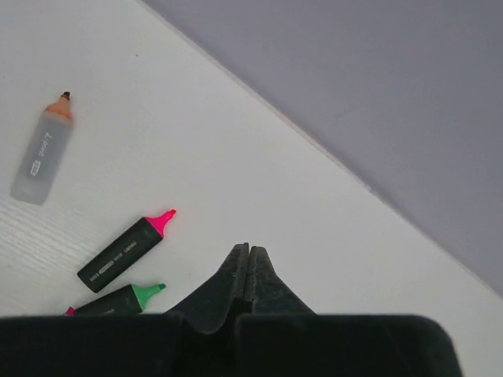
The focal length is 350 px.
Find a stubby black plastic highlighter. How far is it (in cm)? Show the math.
Position in the image: (144, 234)
Opposite edges: (85, 283), (175, 209)
Apparent size = sqrt((175 - 85)^2 + (283 - 209)^2) = 117 px
Physical size: about 9.9 cm
Distance = focal length * physical size / apparent size = 350 * 9.9 / 117 = 29.6 cm
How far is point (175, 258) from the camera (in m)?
0.33
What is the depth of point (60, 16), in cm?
31.5
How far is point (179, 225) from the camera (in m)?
0.33
